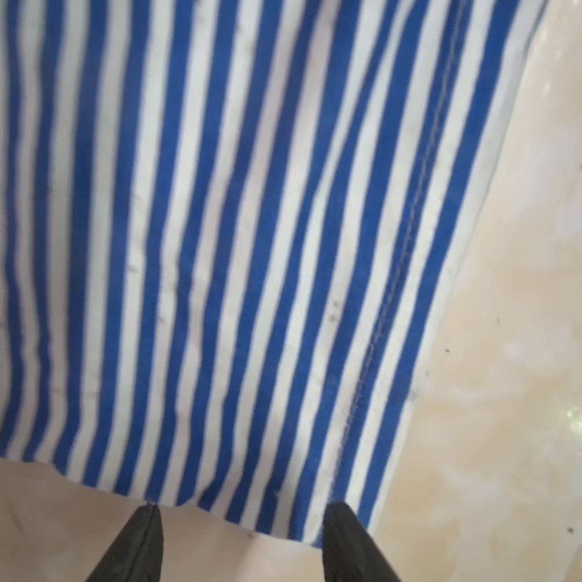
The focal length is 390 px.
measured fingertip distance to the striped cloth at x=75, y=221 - 8cm
